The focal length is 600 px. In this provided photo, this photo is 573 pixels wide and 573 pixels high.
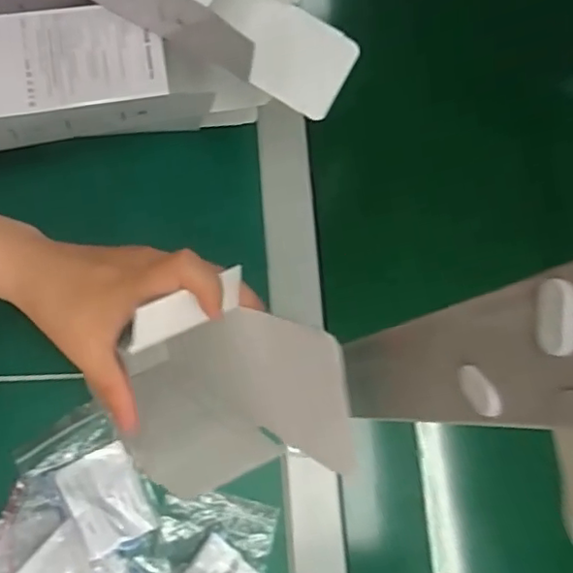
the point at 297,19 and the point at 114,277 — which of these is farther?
the point at 297,19

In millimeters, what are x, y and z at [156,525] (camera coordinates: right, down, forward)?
(-101, 180, 447)

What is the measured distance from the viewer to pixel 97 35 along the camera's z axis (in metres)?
0.381

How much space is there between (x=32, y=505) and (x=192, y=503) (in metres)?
0.123

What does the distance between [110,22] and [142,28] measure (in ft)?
0.073

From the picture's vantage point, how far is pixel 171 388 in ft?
1.377

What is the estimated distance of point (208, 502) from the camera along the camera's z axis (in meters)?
0.466

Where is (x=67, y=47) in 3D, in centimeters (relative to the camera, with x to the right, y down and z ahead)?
(-14.7, -16.0, 37.8)

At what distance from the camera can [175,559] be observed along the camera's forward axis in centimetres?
43.9

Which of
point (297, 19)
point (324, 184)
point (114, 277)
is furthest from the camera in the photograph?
point (324, 184)

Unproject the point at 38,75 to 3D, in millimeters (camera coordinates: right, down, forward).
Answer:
(-164, -139, 369)

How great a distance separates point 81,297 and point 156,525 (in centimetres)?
23.1

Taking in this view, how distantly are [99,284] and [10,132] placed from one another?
0.571 feet

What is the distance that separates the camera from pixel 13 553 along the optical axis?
1.359 feet

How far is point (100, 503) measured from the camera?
42.8 cm

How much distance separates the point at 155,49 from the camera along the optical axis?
0.391 metres

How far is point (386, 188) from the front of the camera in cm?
104.5

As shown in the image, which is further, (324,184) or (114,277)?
(324,184)

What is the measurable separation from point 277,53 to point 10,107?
0.599 feet

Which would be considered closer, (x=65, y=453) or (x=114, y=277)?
(x=114, y=277)

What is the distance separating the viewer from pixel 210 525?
1.509 ft

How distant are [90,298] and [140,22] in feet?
0.676

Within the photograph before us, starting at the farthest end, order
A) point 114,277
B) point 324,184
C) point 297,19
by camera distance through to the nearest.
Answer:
1. point 324,184
2. point 297,19
3. point 114,277
